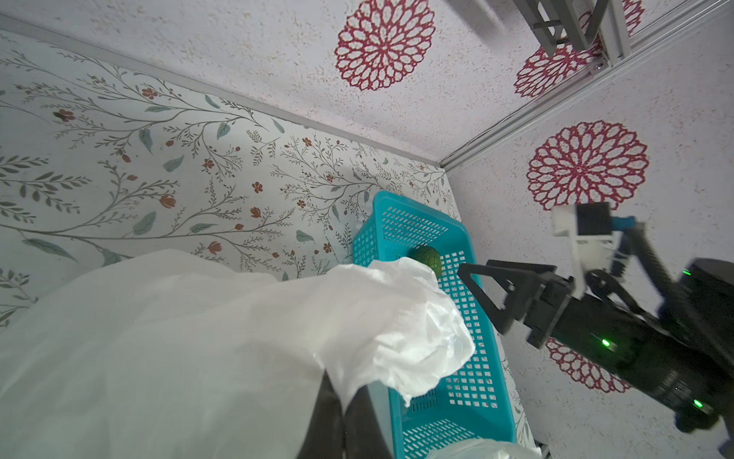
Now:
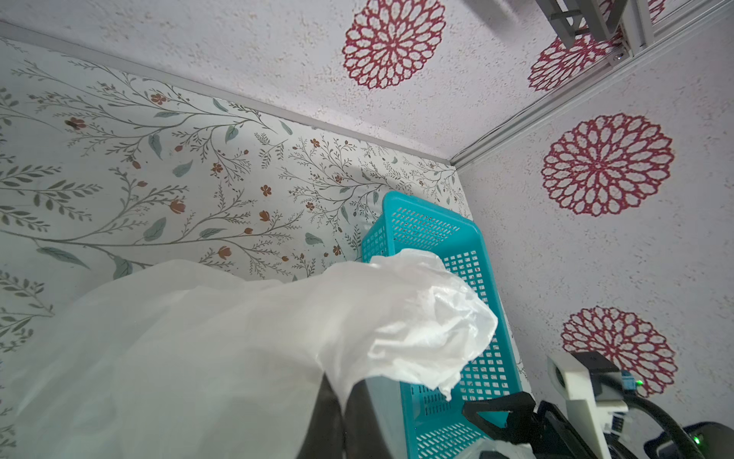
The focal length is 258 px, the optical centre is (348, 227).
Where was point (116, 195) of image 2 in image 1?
[105, 188]
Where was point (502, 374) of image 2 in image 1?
[487, 371]
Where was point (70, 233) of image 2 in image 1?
[57, 225]
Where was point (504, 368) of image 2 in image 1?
[489, 365]
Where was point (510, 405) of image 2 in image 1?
moved
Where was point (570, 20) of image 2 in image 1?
[552, 29]
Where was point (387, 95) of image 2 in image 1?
[378, 96]
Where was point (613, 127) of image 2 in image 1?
[593, 133]
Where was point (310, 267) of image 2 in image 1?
[300, 264]
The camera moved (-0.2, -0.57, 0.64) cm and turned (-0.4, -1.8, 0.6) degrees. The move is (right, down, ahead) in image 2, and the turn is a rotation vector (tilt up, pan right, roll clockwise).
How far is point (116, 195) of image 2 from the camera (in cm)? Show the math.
In image 1: (105, 188)
Lens distortion: small
Without the rotation = (105, 188) rotated by (0.4, 1.8, -0.6) degrees = (119, 190)
Parallax in y = 190 - 195 = -5 px, too small to triangulate
Depth: about 27.6 cm
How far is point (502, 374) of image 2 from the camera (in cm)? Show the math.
In image 1: (487, 371)
Lens distortion: small, but non-square pixels can throw off triangulation
Depth: about 42.5 cm
